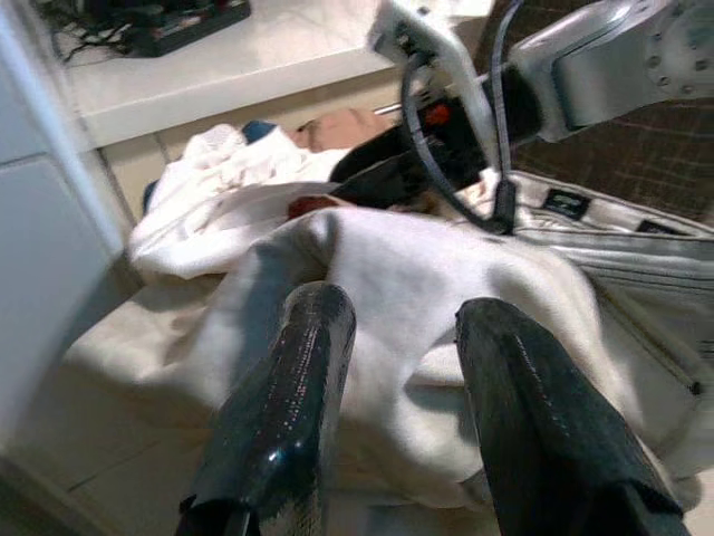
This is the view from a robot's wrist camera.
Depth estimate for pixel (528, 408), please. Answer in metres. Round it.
~0.07 metres.
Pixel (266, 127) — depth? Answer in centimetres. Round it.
~48 centimetres.
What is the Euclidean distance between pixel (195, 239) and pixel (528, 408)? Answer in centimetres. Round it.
~26 centimetres.
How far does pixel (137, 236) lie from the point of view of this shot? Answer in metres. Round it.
~0.29 metres.
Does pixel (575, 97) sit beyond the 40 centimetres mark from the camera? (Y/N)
N.
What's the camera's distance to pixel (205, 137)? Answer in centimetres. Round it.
~45 centimetres.
